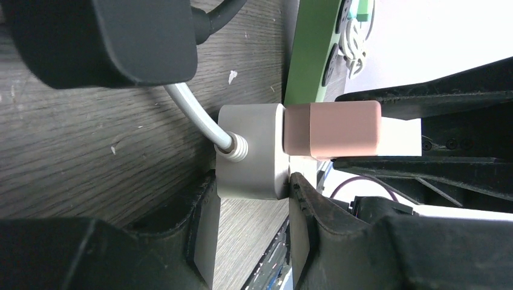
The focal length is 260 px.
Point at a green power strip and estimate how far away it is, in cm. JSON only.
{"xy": [323, 14], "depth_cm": 18.0}
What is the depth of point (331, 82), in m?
0.44
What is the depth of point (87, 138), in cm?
8.2
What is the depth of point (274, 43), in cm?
19.7
